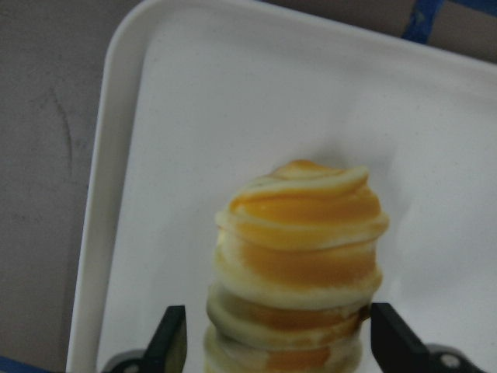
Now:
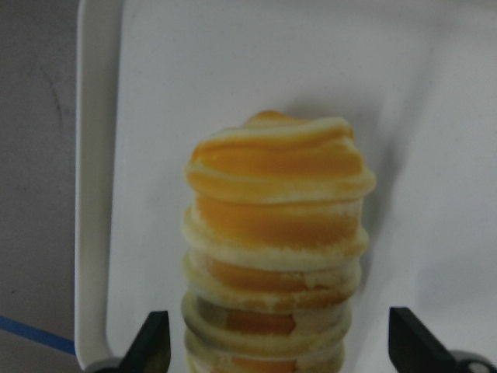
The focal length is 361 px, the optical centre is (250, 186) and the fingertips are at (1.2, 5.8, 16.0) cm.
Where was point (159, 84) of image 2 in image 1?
[177, 124]
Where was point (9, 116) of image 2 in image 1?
[16, 145]
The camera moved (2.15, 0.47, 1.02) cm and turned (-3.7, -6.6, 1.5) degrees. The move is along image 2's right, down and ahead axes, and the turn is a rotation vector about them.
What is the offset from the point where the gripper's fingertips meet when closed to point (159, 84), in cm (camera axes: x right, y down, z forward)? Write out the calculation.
In image 1: (177, 124)
Lens distortion: small
Without the rotation = (177, 124) rotated by (3.7, 6.6, -1.5) degrees = (217, 102)
Shift in x = 217 - 159 = 58 px
Pixels from centre = 217 - 250 = -33 px
Depth = (focal length * move right - pixels from centre * move ahead) / shift = (361 * 2.15 - (-33) * 1.02) / 58 = (776.15 - (-33.66)) / 58 = 809.81 / 58 = 14.0 cm
Right of the camera = (x - centre x) * depth / focal length = (159 - 250) * 14.0 / 361 = -3.5 cm
Down from the camera = (y - centre y) * depth / focal length = (84 - 186) * 14.0 / 361 = -4.0 cm
From the fingertips = (right, down, depth) - fingertips = (-3.5, -4.0, 14.0) - (1.2, 5.8, 16.0) = (-4.7, -9.8, -2.0) cm
If I closed now, would that point be between the fingertips? no
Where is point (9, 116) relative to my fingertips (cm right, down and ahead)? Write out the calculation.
In image 1: (16, 145)
Lens distortion: small
Without the rotation = (16, 145) rotated by (3.7, 6.6, -1.5) degrees = (68, 130)
Shift in x = 68 - 9 = 59 px
Pixels from centre = 68 - 250 = -182 px
Depth = (focal length * move right - pixels from centre * move ahead) / shift = (361 * 2.15 - (-182) * 1.02) / 59 = (776.15 - (-185.64)) / 59 = 961.79 / 59 = 16.3 cm
Right of the camera = (x - centre x) * depth / focal length = (9 - 250) * 16.3 / 361 = -10.9 cm
Down from the camera = (y - centre y) * depth / focal length = (116 - 186) * 16.3 / 361 = -3.2 cm
From the fingertips = (right, down, depth) - fingertips = (-10.9, -3.2, 16.3) - (1.2, 5.8, 16.0) = (-12.1, -9.0, 0.3) cm
If I closed now, would that point be between the fingertips? no
